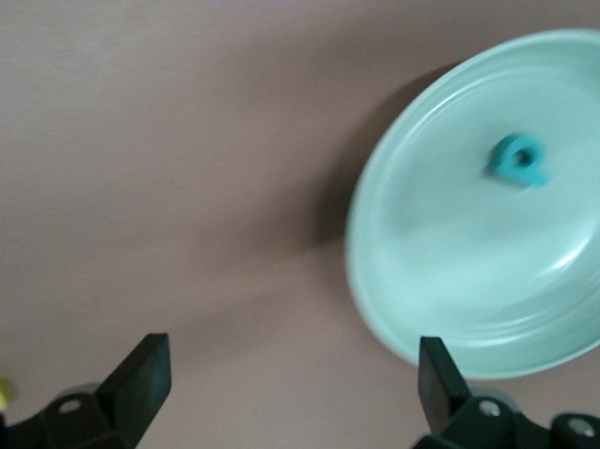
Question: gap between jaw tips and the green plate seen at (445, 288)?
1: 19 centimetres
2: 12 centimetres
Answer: 2

